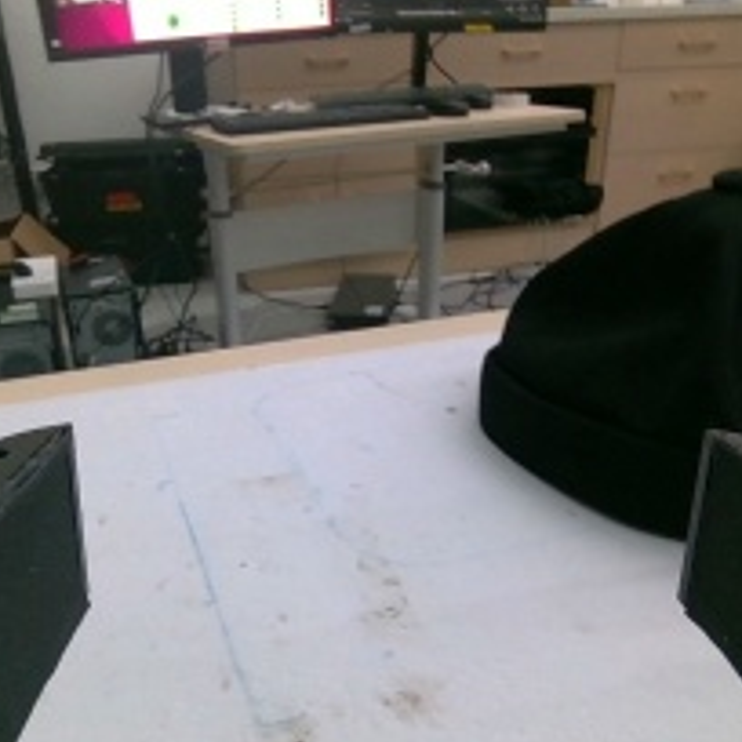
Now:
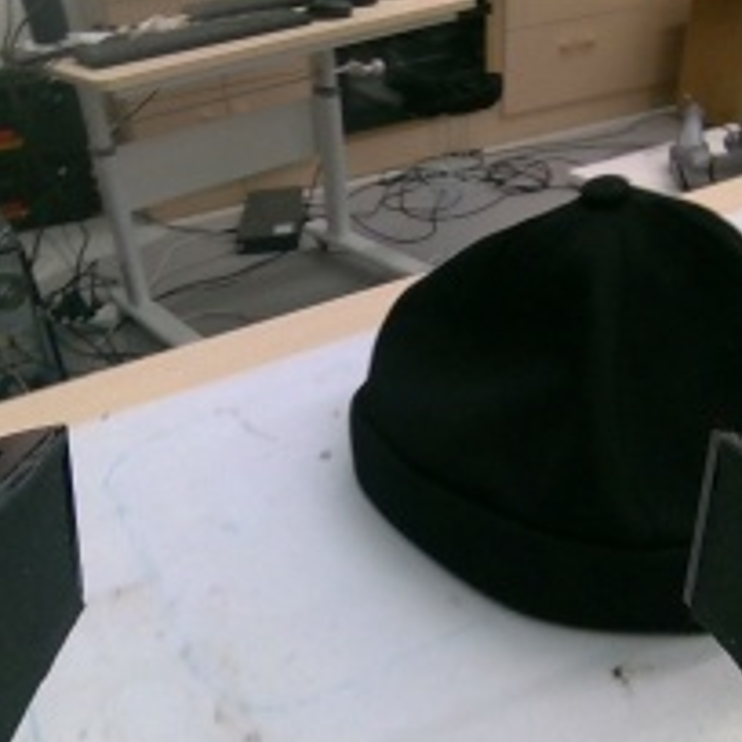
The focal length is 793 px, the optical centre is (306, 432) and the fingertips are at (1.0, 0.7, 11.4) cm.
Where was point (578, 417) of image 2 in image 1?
[699, 352]
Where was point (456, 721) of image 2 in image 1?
[573, 588]
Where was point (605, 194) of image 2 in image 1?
[736, 181]
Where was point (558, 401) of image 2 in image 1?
[681, 341]
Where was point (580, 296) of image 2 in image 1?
[707, 258]
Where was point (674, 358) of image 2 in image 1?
out of view
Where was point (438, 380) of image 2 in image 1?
[568, 330]
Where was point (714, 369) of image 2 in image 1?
out of view
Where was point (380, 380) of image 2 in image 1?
[513, 337]
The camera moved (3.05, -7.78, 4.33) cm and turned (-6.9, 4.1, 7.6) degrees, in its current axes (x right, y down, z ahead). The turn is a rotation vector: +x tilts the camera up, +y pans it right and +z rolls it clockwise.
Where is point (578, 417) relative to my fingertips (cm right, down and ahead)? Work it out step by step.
In image 1: (699, 352)
Lens distortion: small
Corrected for the turn = (699, 352) rotated by (6.9, -4.1, -7.6) degrees = (619, 211)
Parallax in y = 211 - 417 = -206 px
Pixels from centre = 211 - 432 = -221 px
Depth = (focal length * move down - pixels from centre * move ahead) / parallax = (793 * (-7.78) - (-221) * 4.33) / (-206) = (-6169.54 - (-956.93)) / (-206) = -5212.61 / (-206) = 25.3 cm
Right of the camera = (x - centre x) * depth / focal length = (578 - 306) * 25.3 / 793 = 8.7 cm
Down from the camera = (y - centre y) * depth / focal length = (417 - 432) * 25.3 / 793 = -0.5 cm
Offset = (right, down, depth) - fingertips = (8.7, -0.5, 25.3) - (1.0, 0.7, 11.4) = (7.7, -1.2, 13.9) cm
If I closed now, would that point be between the fingertips? no
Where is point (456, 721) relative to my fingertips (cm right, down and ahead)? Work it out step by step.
In image 1: (573, 588)
Lens distortion: small
Corrected for the turn = (573, 588) rotated by (6.9, -4.1, -7.6) degrees = (519, 457)
Parallax in y = 457 - 721 = -264 px
Pixels from centre = 457 - 432 = 25 px
Depth = (focal length * move down - pixels from centre * move ahead) / parallax = (793 * (-7.78) - 25 * 4.33) / (-264) = (-6169.54 - 108.25) / (-264) = -6277.79 / (-264) = 23.8 cm
Right of the camera = (x - centre x) * depth / focal length = (456 - 306) * 23.8 / 793 = 4.5 cm
Down from the camera = (y - centre y) * depth / focal length = (721 - 432) * 23.8 / 793 = 8.7 cm
Offset = (right, down, depth) - fingertips = (4.5, 8.7, 23.8) - (1.0, 0.7, 11.4) = (3.5, 8.0, 12.4) cm
If I closed now, would that point be between the fingertips? no
